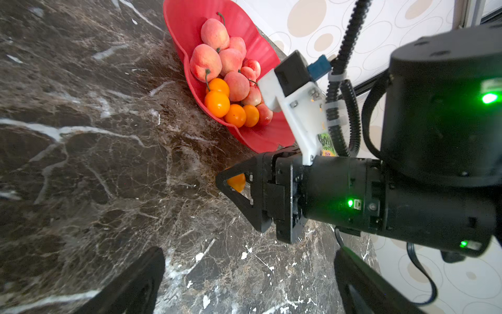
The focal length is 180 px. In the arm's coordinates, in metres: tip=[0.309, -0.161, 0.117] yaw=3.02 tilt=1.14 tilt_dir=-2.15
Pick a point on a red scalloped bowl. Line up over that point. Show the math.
Red scalloped bowl: pixel (185, 13)
Spot straight below the gripper: (166, 256)
Gap right in the picture ≈ -0.050 m, after correcting for the viewing angle (in raw pixels, the point is right of the landing spot)
Gap up in the picture ≈ 0.253 m
Picture right, in the arm's axes = (cos(yaw), sin(yaw)) = (cos(3.02), sin(3.02)) = (-0.993, 0.121)
Picture up, in the arm's axes = (-sin(yaw), cos(yaw)) = (-0.121, -0.993)
Move = gap right * picture right + gap up * picture up = -0.050 * (-0.993, 0.121) + 0.253 * (-0.121, -0.993) = (0.019, -0.257) m
Goal = tip + move = (0.309, -0.161) + (0.019, -0.257) = (0.328, -0.418) m
Distance to move = sqrt(0.019^2 + (-0.257)^2) = 0.258 m
Already lined up (within 0.02 m)? 0.258 >= 0.02, so no
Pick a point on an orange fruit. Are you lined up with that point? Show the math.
Orange fruit: pixel (250, 109)
Spot straight below the gripper: (166, 256)
Gap right in the picture ≈ 0.075 m
Gap up in the picture ≈ 0.192 m
Picture right, in the arm's axes = (cos(yaw), sin(yaw)) = (cos(3.02), sin(3.02)) = (-0.993, 0.121)
Picture up, in the arm's axes = (-sin(yaw), cos(yaw)) = (-0.121, -0.993)
Move = gap right * picture right + gap up * picture up = 0.075 * (-0.993, 0.121) + 0.192 * (-0.121, -0.993) = (-0.098, -0.182) m
Goal = tip + move = (0.309, -0.161) + (-0.098, -0.182) = (0.211, -0.343) m
Distance to move = sqrt((-0.098)^2 + (-0.182)^2) = 0.207 m
Lined up (within 0.02 m)? 0.207 >= 0.02, so no
